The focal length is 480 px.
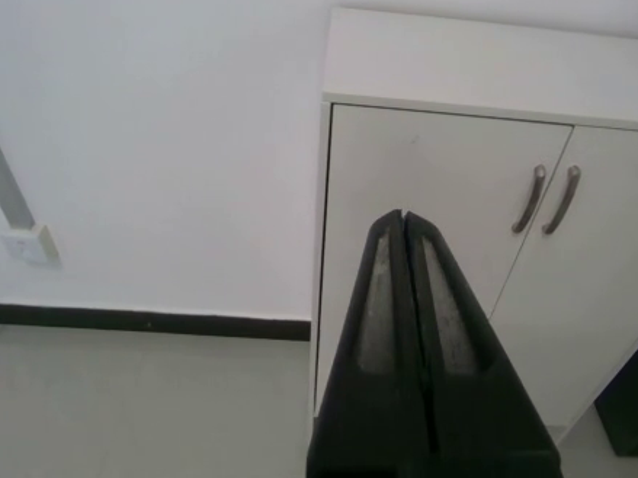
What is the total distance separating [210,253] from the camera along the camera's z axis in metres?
0.691

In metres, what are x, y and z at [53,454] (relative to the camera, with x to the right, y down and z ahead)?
(-0.363, 0.296, 0.684)

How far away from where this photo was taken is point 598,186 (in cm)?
35.4

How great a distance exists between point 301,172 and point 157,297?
33.1 cm

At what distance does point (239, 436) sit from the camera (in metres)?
0.697

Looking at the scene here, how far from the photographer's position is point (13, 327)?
82.0 centimetres

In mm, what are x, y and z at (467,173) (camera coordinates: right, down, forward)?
(109, -49, 344)

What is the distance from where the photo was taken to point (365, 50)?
0.371 meters

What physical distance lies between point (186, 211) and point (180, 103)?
0.152 meters

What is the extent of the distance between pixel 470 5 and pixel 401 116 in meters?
0.224

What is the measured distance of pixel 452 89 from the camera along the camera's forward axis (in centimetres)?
32.6

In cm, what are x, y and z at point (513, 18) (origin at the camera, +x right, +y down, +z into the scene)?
(19.4, -22.0, 46.1)

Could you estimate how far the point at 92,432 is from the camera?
704mm

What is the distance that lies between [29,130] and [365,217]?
435mm

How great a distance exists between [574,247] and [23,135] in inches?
23.91

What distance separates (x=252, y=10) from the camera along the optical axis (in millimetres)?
477

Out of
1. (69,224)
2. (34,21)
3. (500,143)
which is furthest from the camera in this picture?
(69,224)

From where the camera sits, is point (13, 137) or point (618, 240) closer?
point (618, 240)

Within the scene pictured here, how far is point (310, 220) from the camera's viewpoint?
2.112ft

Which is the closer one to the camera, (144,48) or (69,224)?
(144,48)

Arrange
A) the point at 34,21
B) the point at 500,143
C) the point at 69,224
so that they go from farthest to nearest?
the point at 69,224, the point at 34,21, the point at 500,143

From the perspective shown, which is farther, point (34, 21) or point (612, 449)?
point (612, 449)

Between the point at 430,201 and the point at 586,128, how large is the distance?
0.394 ft
